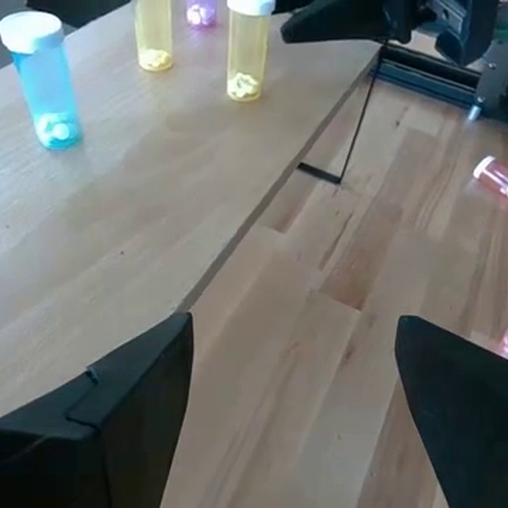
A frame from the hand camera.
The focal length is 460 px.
> To shift the view from the pale yellow bottle at pixel 246,37 toward the white cap at pixel 28,28, should the camera pan left or right?
Left.
> Which side of the pale yellow bottle at pixel 246,37 is the midpoint between the white cap at pixel 28,28 and the pale yellow bottle at pixel 246,37, right or left?
Left.
